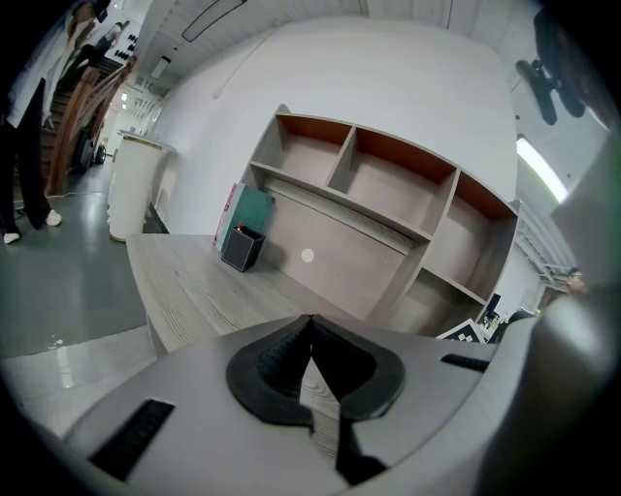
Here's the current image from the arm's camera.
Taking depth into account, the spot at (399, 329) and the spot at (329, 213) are 48.7 cm apart.
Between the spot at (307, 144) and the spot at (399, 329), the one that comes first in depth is the spot at (399, 329).
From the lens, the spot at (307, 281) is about 54.7 cm away.
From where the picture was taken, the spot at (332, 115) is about 47.6 cm away.
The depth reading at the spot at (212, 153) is 72.7 cm.
